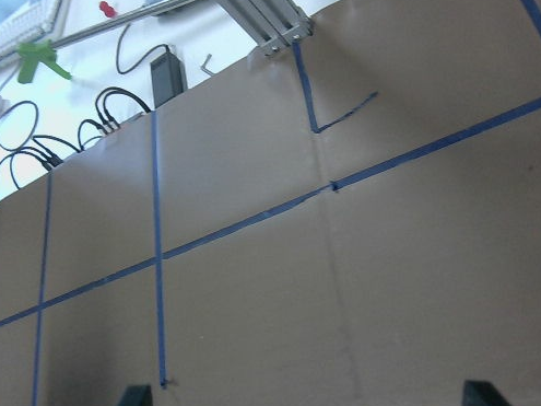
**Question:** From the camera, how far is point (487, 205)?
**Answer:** 447 mm

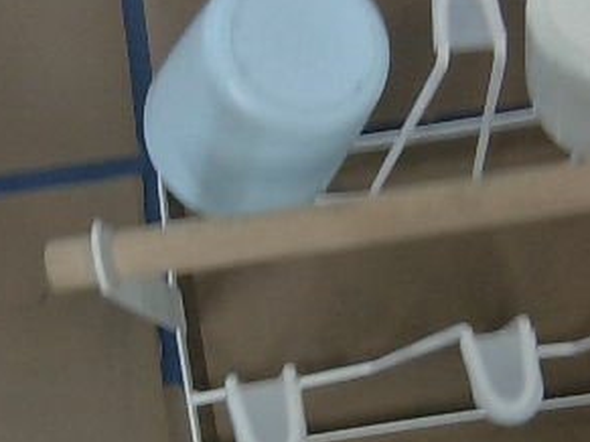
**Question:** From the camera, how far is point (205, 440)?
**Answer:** 411 mm

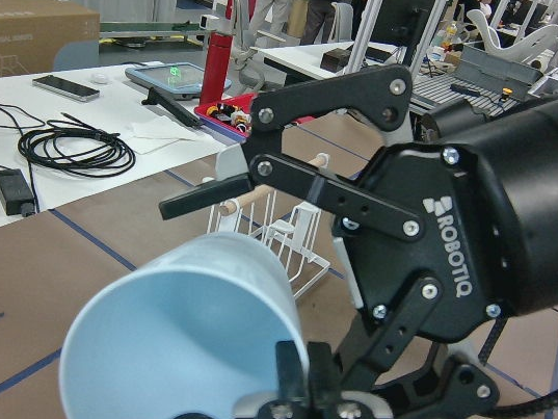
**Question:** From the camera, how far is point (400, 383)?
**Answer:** 212 mm

